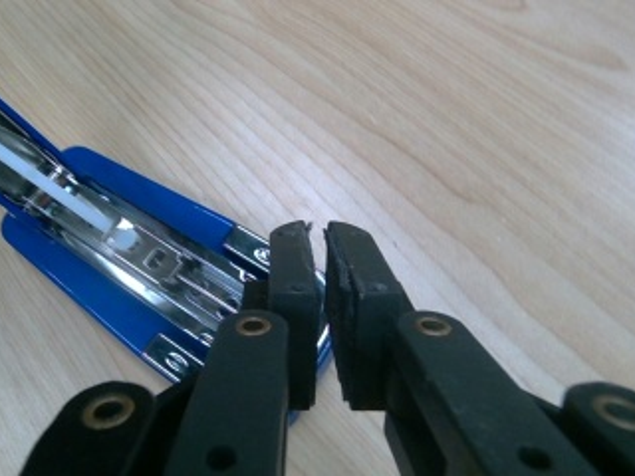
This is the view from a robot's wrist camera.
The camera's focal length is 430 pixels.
* **the point at (366,66) depth from viewpoint (cm):** 19.4
* **range to the point at (42,250) (cm):** 15.2
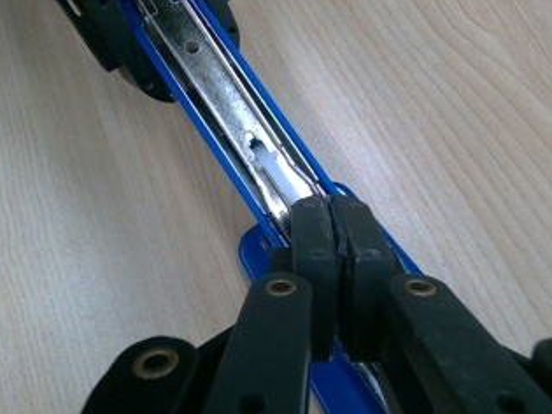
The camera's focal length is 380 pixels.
* **the point at (191,58) depth from viewpoint (cm):** 12.2
* **range to the point at (261,183) (cm):** 10.2
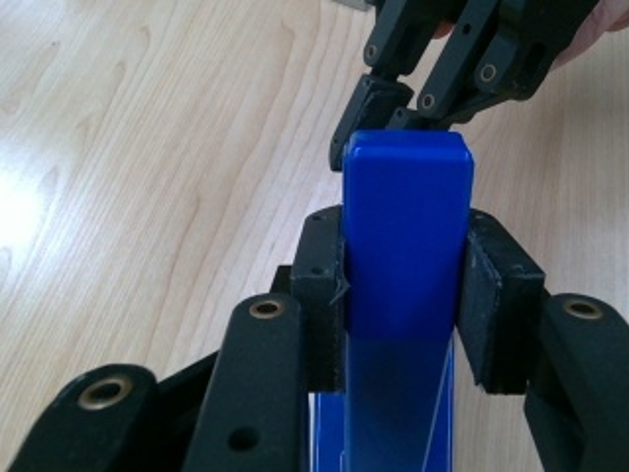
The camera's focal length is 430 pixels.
* **the point at (517,166) depth from viewpoint (cm):** 20.2
* **range to the point at (555,109) (cm):** 21.2
